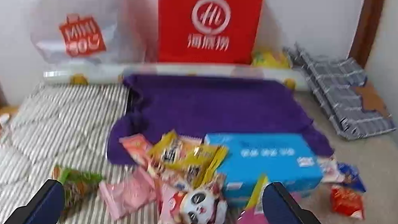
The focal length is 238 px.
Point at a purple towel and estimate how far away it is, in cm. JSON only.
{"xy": [217, 103], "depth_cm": 46.2}
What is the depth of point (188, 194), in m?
0.221
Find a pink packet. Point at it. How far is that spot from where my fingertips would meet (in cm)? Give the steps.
Where the fingertips would meet: at (164, 177), depth ≈ 13.1 cm
Pink packet: at (126, 193), depth ≈ 27.2 cm
Forward = object depth - fingertip depth = 27.2 - 13.1 = 14.1 cm
Right of the fingertips ≈ -4.5 cm
Down from the fingertips ≈ 5.9 cm
Straight-line distance = √(forward² + right² + down²) = √(14.1² + (-4.5)² + 5.9²) = 15.9 cm
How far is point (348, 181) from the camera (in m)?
0.292
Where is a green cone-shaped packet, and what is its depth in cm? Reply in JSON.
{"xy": [75, 186], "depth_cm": 25.9}
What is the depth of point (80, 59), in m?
0.488
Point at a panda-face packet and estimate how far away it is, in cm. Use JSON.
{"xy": [198, 207], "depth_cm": 21.4}
